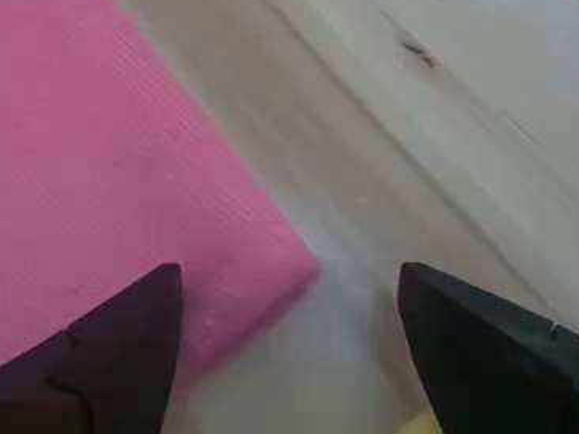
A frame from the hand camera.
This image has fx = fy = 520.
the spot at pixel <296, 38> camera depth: 15 cm
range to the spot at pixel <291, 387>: 12 cm
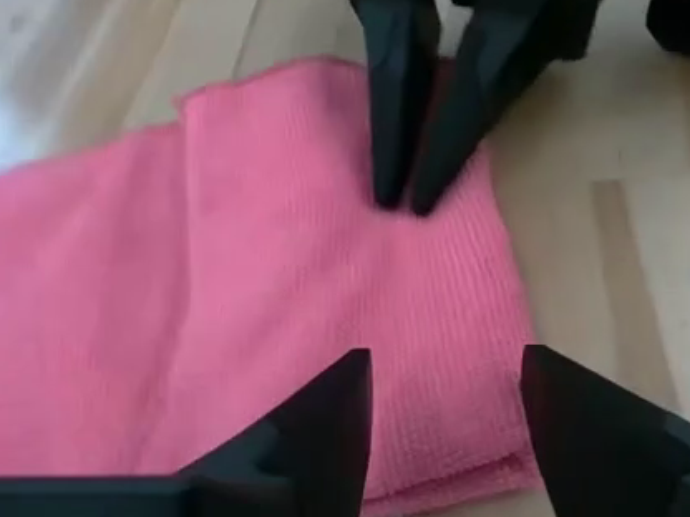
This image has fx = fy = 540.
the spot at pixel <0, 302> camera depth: 19 cm
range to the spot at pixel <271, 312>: 16 cm
